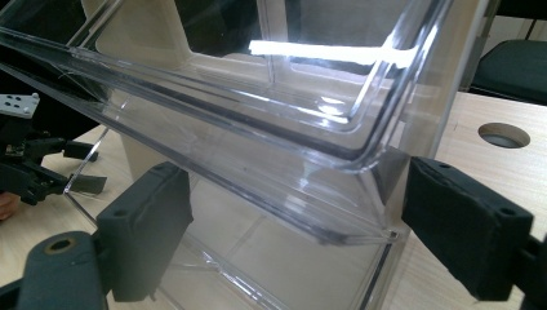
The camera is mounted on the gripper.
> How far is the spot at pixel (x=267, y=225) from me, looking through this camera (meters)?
Close to 0.287 meters.
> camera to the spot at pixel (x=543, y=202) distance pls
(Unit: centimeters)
Estimated at 26.1 centimeters.
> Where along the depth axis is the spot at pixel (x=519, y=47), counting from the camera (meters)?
It's 1.043 meters away.
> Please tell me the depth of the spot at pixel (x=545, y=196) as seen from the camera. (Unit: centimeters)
I'd estimate 26.5 centimeters.
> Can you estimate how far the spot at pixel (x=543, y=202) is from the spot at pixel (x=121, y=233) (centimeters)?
Roughly 35.0 centimeters in a straight line.
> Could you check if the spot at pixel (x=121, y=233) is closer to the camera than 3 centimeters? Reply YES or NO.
NO
